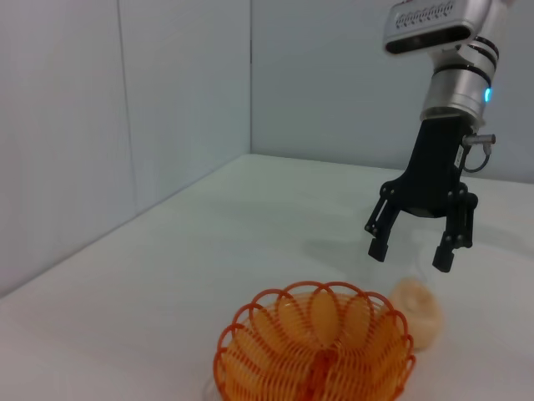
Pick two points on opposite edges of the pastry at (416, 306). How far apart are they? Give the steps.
True size: about 5.9 cm
Opposite edges: (402, 278), (434, 341)
Apparent size = sqrt((434 - 402)^2 + (341 - 278)^2) = 71 px
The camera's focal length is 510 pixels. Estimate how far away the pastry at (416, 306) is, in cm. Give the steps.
Depth = focal length * true size / apparent size = 510 * 5.9 / 71 = 42.4 cm
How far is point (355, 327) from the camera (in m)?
0.427
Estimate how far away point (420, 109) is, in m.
0.888
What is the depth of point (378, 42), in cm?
86.7
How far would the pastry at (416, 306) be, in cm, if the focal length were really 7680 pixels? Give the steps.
Depth = focal length * true size / apparent size = 7680 * 5.9 / 71 = 638.2 cm
